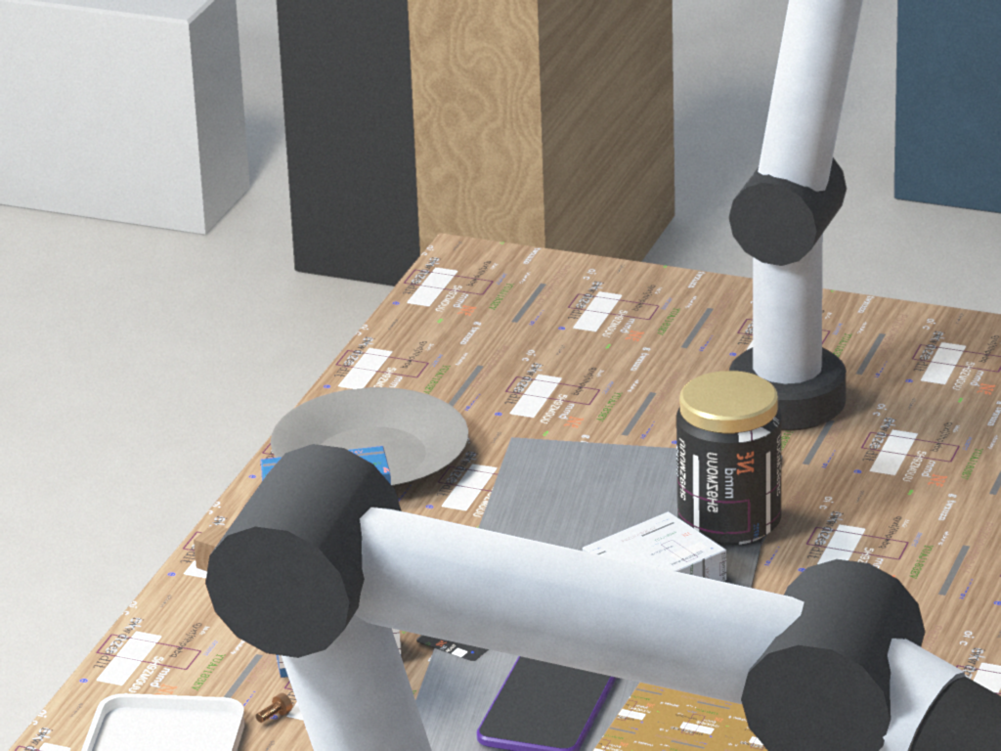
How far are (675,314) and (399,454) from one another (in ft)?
1.072

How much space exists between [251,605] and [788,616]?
311 millimetres

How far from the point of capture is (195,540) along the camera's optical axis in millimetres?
2933

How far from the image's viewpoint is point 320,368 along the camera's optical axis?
4543 millimetres

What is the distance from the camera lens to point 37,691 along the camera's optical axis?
3.963 meters

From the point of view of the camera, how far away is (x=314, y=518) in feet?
7.155

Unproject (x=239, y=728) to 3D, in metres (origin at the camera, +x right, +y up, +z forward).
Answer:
(-0.187, -0.253, 2.741)

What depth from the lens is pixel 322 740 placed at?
2.251 meters

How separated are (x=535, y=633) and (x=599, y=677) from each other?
1.902 feet

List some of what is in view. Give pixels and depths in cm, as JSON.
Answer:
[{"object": "plate", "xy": [375, 420], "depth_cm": 312.2}, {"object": "bolt", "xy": [277, 706], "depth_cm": 276.0}]

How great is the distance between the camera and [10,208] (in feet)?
16.205

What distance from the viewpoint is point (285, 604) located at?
7.183ft

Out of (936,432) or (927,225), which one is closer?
(936,432)

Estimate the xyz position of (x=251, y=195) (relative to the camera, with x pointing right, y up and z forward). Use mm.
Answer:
(-323, 234, 4950)

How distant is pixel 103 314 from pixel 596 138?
660mm

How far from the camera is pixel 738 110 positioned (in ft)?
16.798

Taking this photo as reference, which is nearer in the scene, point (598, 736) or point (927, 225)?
point (598, 736)

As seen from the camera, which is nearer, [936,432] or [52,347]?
[936,432]
